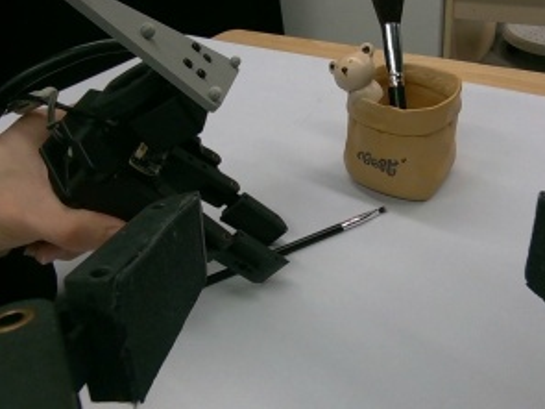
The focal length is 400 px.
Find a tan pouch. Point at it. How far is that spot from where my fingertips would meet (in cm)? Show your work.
Where the fingertips would meet: pixel (361, 210), depth ≈ 11.2 cm
Tan pouch: pixel (399, 148), depth ≈ 26.6 cm
Ahead = object depth - fingertip depth = 26.6 - 11.2 = 15.4 cm
Right of the fingertips ≈ 3.8 cm
Down from the fingertips ≈ -3.1 cm
Total distance = √(ahead² + right² + down²) = √(15.4² + 3.8² + (-3.1)²) = 16.2 cm
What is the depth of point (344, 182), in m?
0.323
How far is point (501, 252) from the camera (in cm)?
25.0
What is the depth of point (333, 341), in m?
0.217
